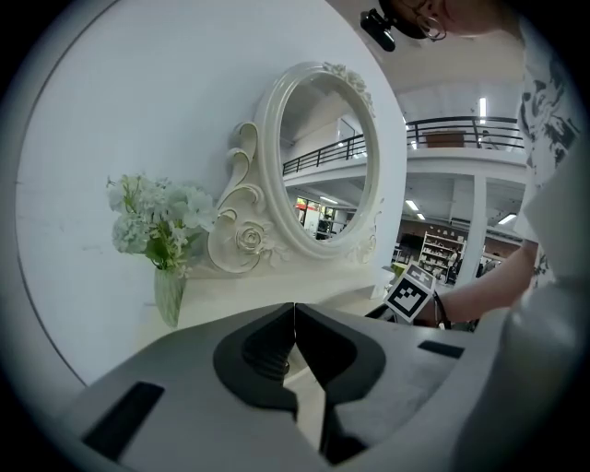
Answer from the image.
(1) What depth would a depth sensor at the camera report for pixel <180, 171> in centimeters?
Solution: 22cm
(2) Is the distance from the camera to pixel <225, 291> greater than the distance to pixel <248, 321>? (Y/N)
Solution: Y
(3) Tell me the distance from the camera to pixel <215, 291>. I need it in centimeters.
Solution: 23cm
(4) What's farther from the viewpoint: pixel <360, 241> or pixel <219, 180>?
Solution: Pixel <360, 241>
